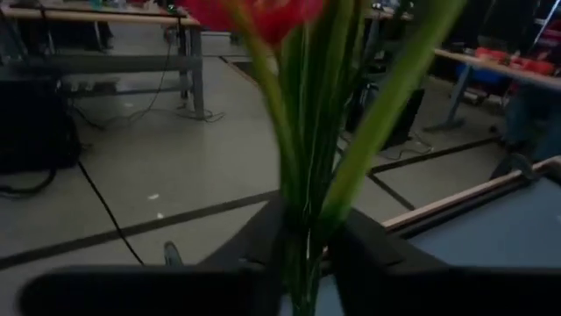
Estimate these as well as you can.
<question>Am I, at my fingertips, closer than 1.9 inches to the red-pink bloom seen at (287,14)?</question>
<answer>no</answer>
